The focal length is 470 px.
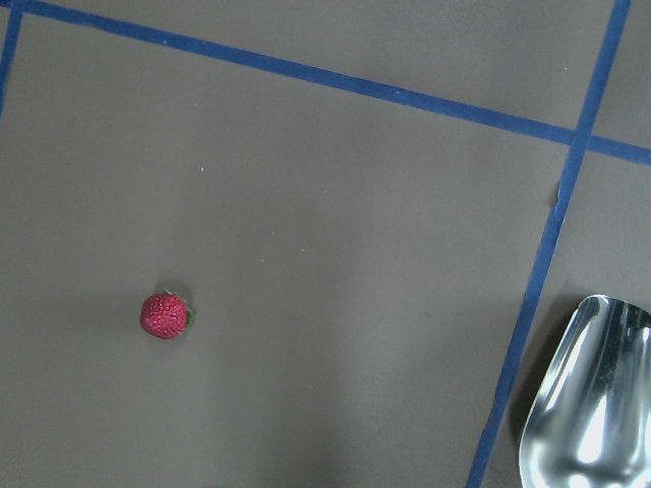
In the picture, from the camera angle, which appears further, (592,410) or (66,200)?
(66,200)

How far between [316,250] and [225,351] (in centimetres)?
9.8

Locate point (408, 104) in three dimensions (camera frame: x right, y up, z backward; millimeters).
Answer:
(54, 92, -314)

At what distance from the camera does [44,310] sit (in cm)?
34.7

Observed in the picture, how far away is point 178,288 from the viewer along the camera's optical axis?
33.7 centimetres

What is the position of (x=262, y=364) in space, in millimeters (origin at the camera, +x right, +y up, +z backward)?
(-45, -87, -335)

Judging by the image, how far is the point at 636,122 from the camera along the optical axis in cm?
30.1

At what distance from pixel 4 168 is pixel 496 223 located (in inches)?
13.88

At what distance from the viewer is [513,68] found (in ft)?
1.004

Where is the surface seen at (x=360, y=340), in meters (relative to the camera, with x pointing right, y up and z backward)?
(0.024, -0.068, -0.328)

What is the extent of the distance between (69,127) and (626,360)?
408 mm

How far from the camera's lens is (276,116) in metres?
0.322

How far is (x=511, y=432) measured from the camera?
0.322 m

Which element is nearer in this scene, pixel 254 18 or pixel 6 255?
pixel 254 18

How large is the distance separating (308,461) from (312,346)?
0.275 ft

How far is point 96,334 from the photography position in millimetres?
345

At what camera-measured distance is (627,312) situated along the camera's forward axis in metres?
0.301

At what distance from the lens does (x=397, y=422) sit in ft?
1.080

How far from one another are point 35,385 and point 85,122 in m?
0.200

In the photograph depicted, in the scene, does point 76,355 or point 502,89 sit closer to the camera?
point 502,89
